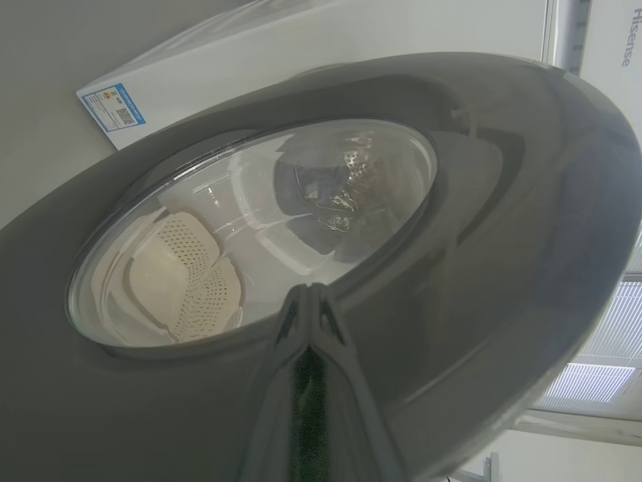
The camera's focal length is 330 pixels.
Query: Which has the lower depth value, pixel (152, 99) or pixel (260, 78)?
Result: Pixel (260, 78)
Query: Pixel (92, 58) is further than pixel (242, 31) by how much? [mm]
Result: ~161 mm
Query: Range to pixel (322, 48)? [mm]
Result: ~393 mm
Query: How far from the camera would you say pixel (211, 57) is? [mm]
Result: ~444 mm
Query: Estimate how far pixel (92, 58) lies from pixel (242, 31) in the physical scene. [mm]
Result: ~355 mm
